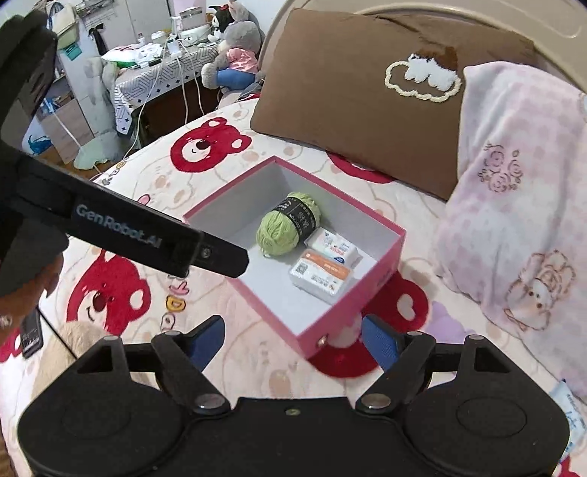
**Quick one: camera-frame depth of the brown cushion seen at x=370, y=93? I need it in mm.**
Roughly 488 millimeters from the viewpoint.

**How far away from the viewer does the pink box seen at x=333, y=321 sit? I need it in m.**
Maybe 0.341 meters.

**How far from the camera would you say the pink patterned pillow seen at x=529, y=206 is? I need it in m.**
Somewhere near 0.285 meters.

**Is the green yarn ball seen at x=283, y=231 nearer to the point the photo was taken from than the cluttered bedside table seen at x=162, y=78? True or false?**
true

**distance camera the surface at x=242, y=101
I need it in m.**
Somewhere near 0.899 meters.

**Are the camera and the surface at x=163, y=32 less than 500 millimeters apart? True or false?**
false

